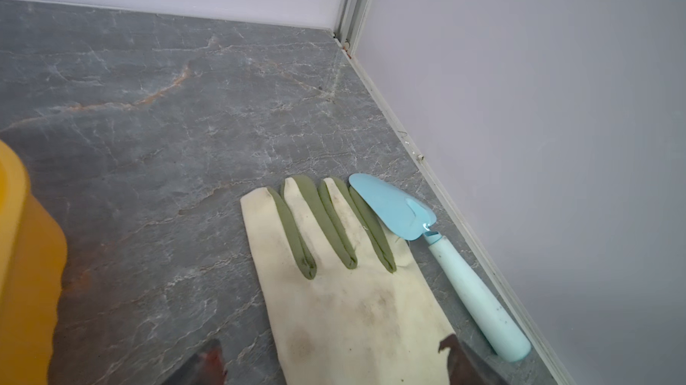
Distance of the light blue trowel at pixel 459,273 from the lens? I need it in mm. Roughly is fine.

218 mm

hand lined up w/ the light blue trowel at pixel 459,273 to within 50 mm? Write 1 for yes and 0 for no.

0

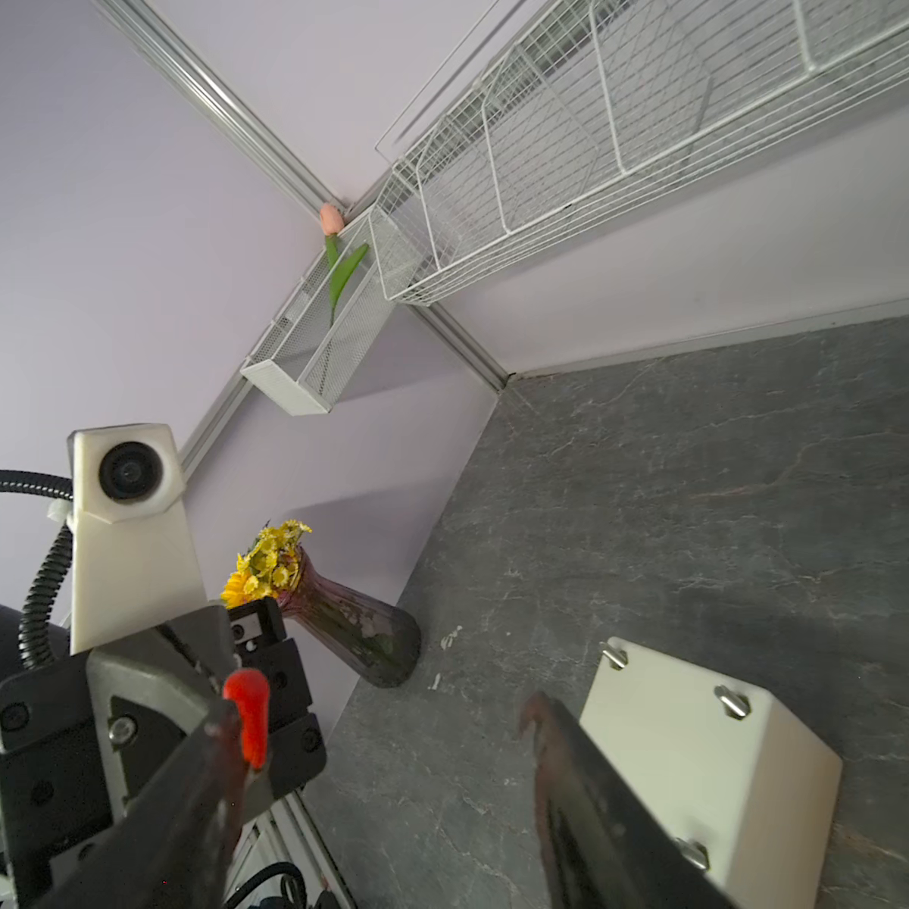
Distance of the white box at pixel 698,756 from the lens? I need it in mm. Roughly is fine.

301 mm

